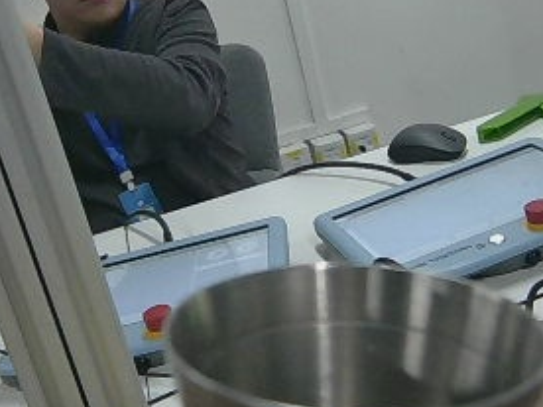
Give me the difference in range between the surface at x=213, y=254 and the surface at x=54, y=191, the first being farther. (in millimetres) 520
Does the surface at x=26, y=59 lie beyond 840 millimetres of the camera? Nope
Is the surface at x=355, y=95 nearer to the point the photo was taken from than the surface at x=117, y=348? Nope
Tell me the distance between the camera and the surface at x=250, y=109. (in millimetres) 1638
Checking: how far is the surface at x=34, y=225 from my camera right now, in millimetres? 492
